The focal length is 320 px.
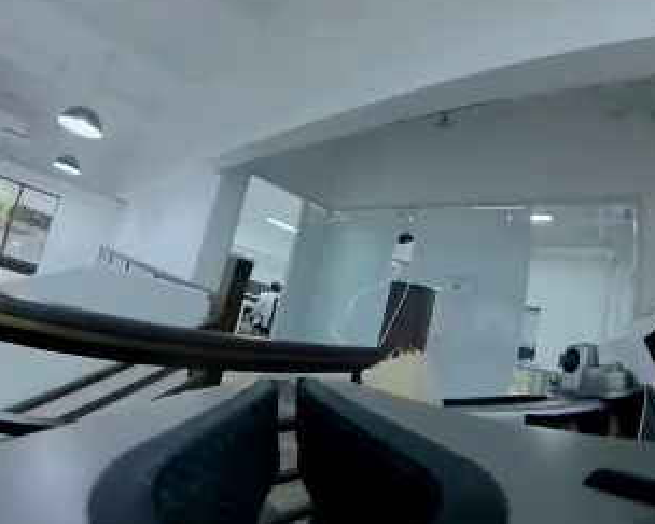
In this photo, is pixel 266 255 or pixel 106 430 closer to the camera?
pixel 106 430

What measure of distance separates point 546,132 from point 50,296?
168.41 inches

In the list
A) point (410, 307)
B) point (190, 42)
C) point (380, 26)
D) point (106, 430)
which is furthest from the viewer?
point (190, 42)

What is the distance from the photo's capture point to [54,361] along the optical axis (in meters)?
1.598

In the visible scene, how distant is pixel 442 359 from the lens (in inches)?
129.10

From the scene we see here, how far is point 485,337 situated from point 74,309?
11.000 ft

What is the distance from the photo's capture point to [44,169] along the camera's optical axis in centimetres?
429.6

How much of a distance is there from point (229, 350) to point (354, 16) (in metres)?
2.382

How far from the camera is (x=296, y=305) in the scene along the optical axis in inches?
174.78

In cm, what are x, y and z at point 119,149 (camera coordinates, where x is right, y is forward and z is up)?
(-346.7, 458.0, 183.5)

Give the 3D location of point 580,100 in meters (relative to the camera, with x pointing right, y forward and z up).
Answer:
(2.471, 2.522, 1.455)

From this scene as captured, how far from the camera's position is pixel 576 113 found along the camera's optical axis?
8.427 feet

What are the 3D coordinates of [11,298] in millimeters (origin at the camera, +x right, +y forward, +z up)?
(-517, 400, -77)

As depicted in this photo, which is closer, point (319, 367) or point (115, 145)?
point (319, 367)

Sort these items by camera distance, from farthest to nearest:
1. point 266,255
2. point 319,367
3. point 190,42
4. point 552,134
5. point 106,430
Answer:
point 266,255 > point 190,42 > point 552,134 > point 319,367 > point 106,430

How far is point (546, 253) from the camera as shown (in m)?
3.355

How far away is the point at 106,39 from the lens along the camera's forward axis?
294.8cm

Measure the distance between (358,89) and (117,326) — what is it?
1.799m

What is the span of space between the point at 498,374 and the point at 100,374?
10.827ft

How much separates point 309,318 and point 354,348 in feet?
11.376

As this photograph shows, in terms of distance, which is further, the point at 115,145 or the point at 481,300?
the point at 115,145

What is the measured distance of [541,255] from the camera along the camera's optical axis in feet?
11.097

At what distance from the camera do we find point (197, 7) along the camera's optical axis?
8.602 feet
